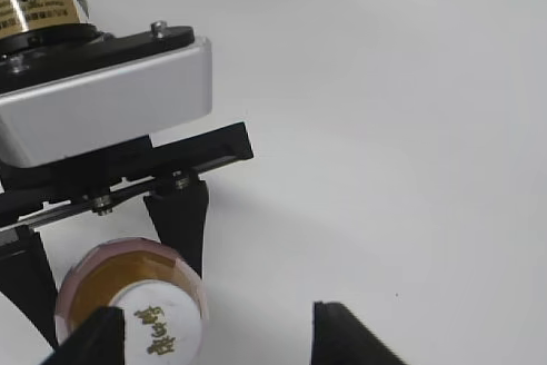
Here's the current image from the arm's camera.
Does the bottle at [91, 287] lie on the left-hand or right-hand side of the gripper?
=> Left.
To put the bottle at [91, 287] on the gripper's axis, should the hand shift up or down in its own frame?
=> Down.
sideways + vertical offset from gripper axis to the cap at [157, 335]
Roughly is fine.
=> 2 cm left; 2 cm down.
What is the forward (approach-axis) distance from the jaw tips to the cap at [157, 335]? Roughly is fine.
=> 3 cm.
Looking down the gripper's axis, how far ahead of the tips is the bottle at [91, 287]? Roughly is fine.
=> 7 cm.
